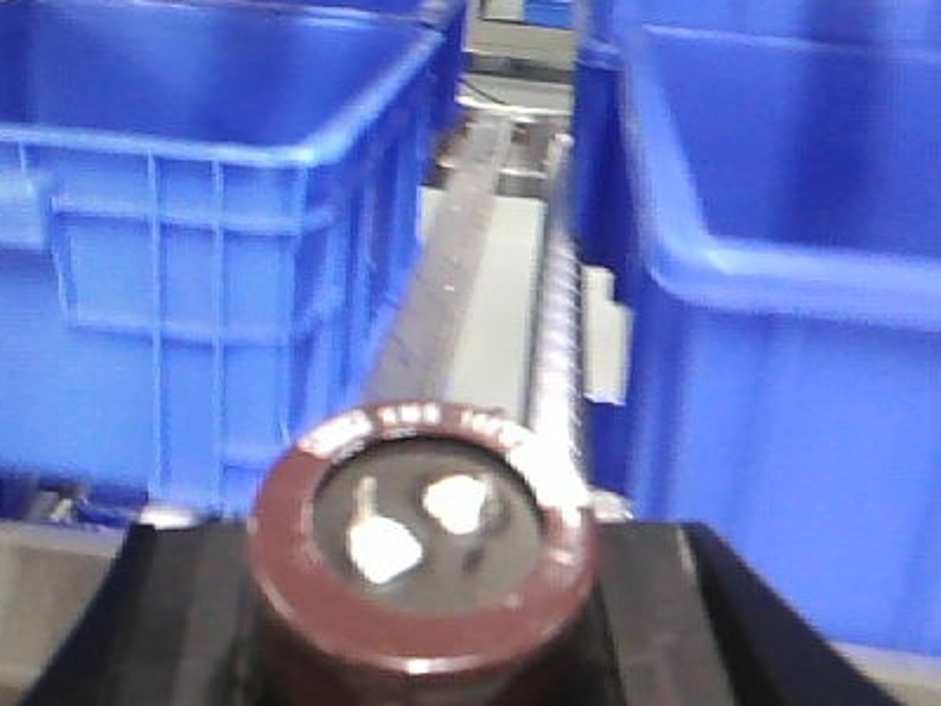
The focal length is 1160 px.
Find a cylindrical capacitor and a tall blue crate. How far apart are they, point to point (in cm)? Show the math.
Cylindrical capacitor: pixel (419, 535), depth ~ 9.5 cm
Tall blue crate: pixel (895, 292), depth ~ 37.4 cm
Difference in the image plane ~ 15.5 cm
Depth difference = 37.4 - 9.5 = 27.9 cm
Straight-line distance = sqrt(difference in the image plane**2 + depth difference**2) = sqrt(15.5**2 + 27.9**2) = 31.9 cm
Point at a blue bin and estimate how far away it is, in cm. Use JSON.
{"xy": [74, 234], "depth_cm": 47.6}
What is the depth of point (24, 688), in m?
0.474
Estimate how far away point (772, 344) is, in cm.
40.0
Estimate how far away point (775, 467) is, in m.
0.420
